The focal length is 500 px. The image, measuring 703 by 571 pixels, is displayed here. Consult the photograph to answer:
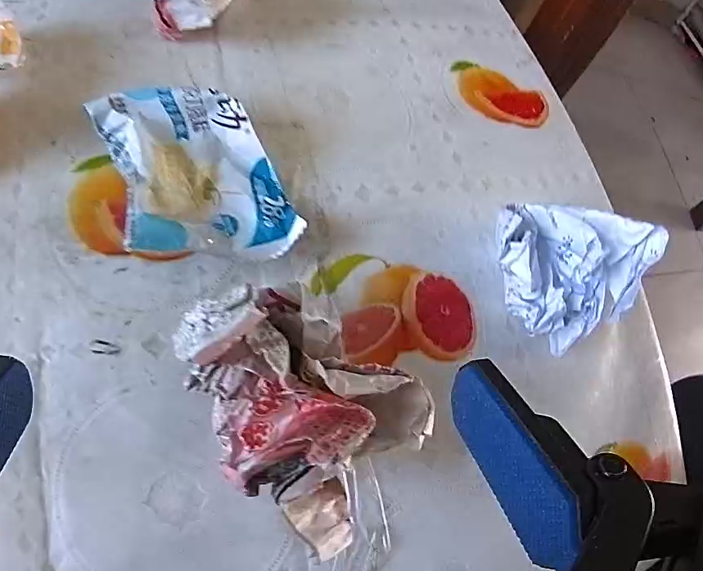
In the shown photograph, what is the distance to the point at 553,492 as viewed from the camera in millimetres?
78

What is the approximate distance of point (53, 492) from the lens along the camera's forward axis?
156 mm

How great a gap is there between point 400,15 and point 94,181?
9.09 inches

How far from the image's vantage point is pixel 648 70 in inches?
51.58

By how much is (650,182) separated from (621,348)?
1040mm

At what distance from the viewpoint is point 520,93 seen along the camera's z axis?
314mm

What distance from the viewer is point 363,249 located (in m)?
0.234

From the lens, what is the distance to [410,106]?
0.279 metres

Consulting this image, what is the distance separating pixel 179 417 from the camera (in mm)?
183

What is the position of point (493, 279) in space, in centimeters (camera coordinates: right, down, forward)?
(7.3, -0.1, 25.1)

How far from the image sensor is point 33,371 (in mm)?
169

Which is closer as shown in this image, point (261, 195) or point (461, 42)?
point (261, 195)

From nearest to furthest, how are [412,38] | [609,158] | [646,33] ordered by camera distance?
[412,38] → [609,158] → [646,33]

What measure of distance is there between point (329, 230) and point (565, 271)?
111 mm

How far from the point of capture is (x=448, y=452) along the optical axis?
0.212 m

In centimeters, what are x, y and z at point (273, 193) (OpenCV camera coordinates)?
(-3.5, -4.1, 22.2)

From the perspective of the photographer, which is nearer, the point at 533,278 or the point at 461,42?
the point at 533,278

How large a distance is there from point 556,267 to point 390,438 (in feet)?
0.351

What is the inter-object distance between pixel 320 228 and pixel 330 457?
11.5 cm

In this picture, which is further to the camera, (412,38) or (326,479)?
(412,38)

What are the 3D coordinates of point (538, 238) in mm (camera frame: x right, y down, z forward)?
(89, -19, 224)

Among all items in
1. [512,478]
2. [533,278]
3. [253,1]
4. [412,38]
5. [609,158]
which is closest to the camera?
[512,478]

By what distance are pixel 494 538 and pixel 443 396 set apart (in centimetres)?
7.4
